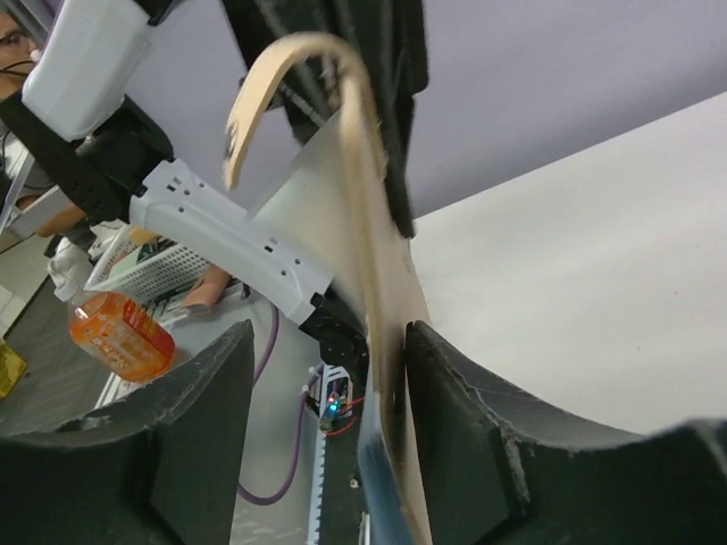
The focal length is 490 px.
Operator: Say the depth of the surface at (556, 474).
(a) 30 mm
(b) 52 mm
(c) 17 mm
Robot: b
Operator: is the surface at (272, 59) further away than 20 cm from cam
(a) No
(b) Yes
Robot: a
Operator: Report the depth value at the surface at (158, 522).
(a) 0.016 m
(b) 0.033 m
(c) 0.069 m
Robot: c
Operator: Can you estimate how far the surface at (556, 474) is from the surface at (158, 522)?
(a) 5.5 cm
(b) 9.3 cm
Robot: a
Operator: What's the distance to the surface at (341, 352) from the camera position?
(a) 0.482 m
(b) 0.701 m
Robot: a
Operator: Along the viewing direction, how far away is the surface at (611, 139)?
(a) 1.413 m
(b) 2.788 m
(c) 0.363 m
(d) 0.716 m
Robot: d
